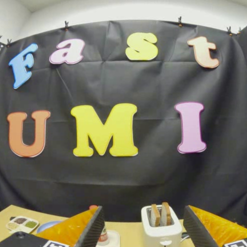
Now determine: the toaster located at x=161, y=237 or pixel x=187, y=33, which is farther from the camera? Answer: Pixel x=187, y=33
Estimate depth: pixel x=203, y=91. Use cm. Answer: ~82.6 cm
Find the distance between pixel x=214, y=171 and the camera. Use cm. Answer: ~75.5 cm
